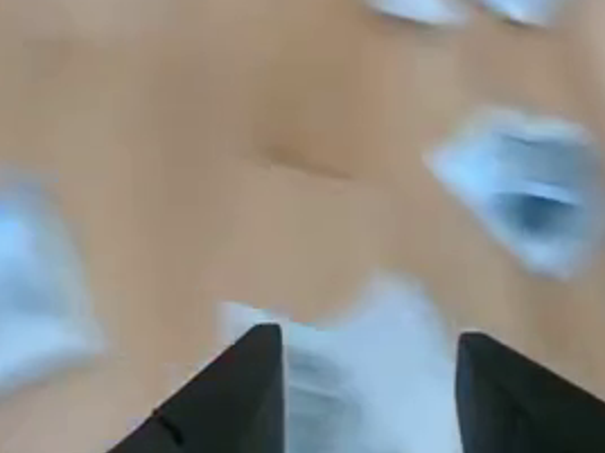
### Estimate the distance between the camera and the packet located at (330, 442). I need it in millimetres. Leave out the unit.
198

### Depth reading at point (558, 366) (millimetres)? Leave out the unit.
239

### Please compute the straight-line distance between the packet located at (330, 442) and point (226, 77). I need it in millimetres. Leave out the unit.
118

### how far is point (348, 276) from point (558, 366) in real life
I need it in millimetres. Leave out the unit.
79

